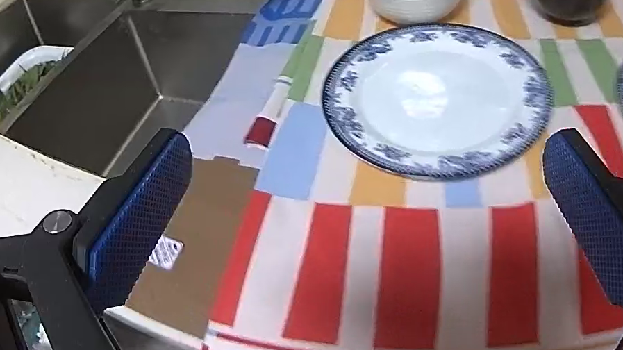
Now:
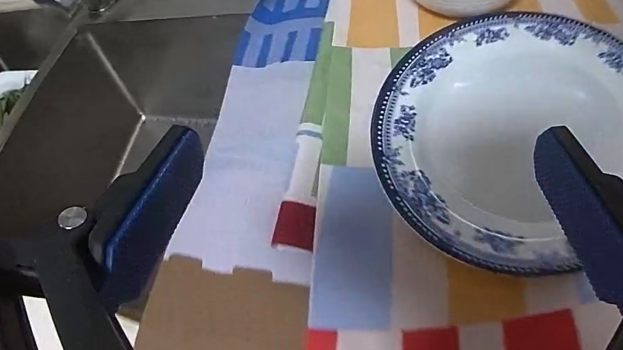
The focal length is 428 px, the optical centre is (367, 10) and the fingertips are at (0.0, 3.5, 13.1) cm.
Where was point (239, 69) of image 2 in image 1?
[244, 46]
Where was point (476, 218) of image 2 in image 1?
[380, 137]
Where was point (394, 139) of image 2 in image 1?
[338, 88]
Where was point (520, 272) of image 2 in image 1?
[404, 173]
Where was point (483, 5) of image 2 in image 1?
[423, 16]
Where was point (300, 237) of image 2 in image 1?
[263, 139]
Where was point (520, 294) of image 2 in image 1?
[402, 190]
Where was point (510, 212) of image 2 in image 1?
[406, 136]
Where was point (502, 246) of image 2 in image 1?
[393, 155]
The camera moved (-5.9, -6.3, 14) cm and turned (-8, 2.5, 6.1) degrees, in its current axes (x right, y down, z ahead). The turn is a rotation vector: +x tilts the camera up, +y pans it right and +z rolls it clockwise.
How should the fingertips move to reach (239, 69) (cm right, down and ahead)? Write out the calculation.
In image 1: (244, 46)
Lens distortion: small
Corrected for the turn = (244, 46) rotated by (8, -2.5, -6.1) degrees = (225, 0)
Parallax in y = 0 − 69 = -69 px
Pixels from centre = 0 − 10 = -10 px
Depth = (focal length × move down − pixels from centre × move ahead) ÷ parallax = (428 × (-6.3) − (-10) × 14) ÷ (-69) = (-2696.4 − (-140)) ÷ (-69) = -2556.4 ÷ (-69) = 37.0 cm
Right of the camera ≈ -11.5 cm
Down from the camera ≈ 5.3 cm
Offset = (right, down, depth) − fingertips = (-11.5, 5.3, 37.0) − (0.0, 3.5, 13.1) = (-11.5, 1.8, 23.9) cm
Between the fingers? no
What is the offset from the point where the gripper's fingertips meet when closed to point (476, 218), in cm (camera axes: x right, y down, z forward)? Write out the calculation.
In image 1: (380, 137)
Lens distortion: too large to triangulate
Estimated depth ≈ 22.2 cm
Right of the camera ≈ 6.3 cm
Down from the camera ≈ 12.0 cm
Offset = (right, down, depth) − fingertips = (6.3, 12.0, 22.2) − (0.0, 3.5, 13.1) = (6.3, 8.5, 9.1) cm
Between the fingers? no
